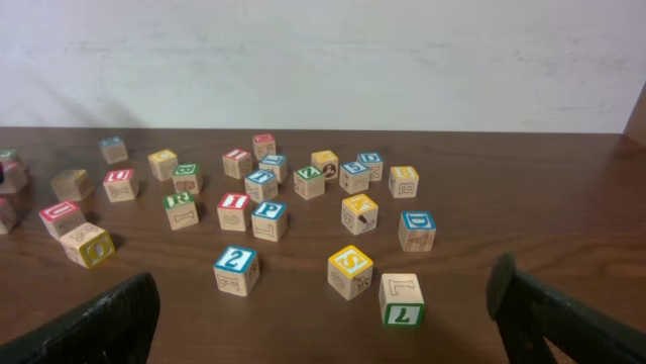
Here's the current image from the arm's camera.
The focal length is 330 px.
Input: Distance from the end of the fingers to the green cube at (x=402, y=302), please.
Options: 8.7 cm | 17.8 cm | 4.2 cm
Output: 17.8 cm
